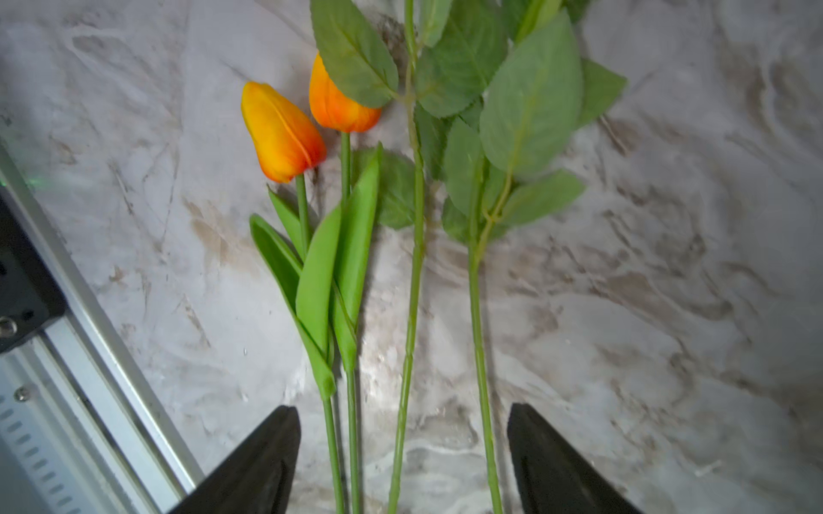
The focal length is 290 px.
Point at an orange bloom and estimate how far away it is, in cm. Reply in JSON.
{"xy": [289, 145], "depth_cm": 14.0}
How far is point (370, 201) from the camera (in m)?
0.150
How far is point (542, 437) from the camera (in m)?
0.076
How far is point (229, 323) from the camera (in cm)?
19.1
